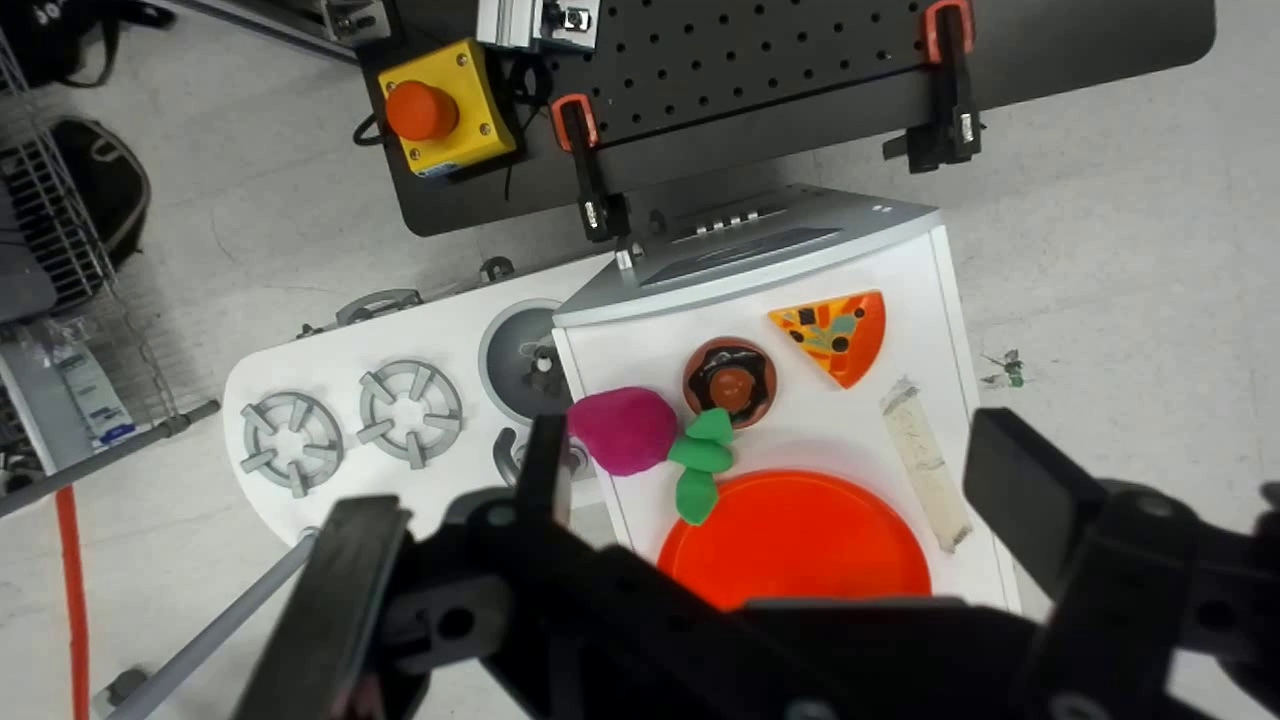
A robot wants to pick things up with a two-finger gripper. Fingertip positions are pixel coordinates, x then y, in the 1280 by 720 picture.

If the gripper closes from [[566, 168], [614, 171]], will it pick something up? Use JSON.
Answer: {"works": true}

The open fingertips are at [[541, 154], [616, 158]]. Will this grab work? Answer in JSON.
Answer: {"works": true}

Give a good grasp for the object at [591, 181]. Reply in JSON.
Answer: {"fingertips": [[560, 178], [618, 163]]}

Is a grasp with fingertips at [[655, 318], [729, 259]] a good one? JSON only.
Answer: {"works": false, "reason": "finger_hits_object"}

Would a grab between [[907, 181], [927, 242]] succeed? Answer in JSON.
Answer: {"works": false, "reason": "off_balance"}

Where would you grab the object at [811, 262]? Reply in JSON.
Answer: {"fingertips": [[733, 251], [746, 301]]}

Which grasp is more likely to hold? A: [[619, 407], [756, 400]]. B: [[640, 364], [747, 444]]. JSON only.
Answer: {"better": "B", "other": "too_narrow"}

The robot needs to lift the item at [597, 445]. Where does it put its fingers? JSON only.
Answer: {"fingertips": [[628, 367], [745, 440]]}

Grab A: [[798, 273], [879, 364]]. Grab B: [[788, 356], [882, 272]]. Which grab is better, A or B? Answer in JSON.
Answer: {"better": "B", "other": "blocked"}

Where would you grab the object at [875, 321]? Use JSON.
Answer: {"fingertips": [[790, 358], [889, 278]]}

